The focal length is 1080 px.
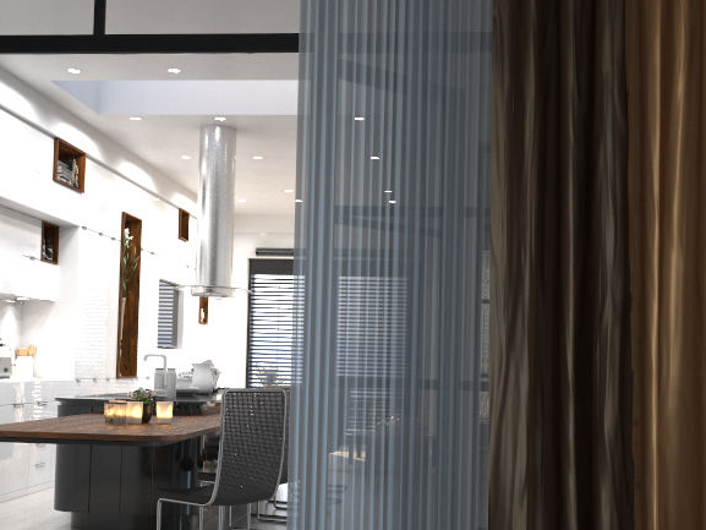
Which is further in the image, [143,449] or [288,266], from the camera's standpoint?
[288,266]

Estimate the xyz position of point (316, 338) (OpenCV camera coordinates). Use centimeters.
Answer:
(-10, 20, 296)

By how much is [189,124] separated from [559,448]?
25.8ft

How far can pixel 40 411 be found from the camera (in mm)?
9248

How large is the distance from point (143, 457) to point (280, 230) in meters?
9.13

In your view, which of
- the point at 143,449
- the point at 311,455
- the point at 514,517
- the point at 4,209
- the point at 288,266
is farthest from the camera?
the point at 288,266

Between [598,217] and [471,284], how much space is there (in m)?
0.38

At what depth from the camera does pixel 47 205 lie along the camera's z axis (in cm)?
938

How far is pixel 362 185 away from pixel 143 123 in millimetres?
7482

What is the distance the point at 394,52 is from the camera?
9.99 feet

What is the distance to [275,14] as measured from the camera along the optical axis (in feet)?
11.0

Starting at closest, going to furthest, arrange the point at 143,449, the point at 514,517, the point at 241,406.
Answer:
the point at 514,517 → the point at 241,406 → the point at 143,449

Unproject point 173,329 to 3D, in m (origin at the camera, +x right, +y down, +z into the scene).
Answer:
(-2.30, 0.83, 13.82)

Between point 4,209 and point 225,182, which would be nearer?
point 4,209

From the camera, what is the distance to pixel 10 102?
8486mm

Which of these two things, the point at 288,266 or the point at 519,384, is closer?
the point at 519,384

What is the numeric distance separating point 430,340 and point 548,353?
33 cm

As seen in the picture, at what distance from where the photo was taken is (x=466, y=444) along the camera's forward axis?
2909 millimetres

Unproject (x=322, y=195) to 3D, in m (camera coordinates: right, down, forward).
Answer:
(-0.08, -0.19, 3.00)

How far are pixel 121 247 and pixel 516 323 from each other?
909 cm

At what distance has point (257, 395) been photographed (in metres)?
5.71

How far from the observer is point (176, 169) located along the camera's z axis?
12.5m

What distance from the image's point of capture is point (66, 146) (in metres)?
9.84
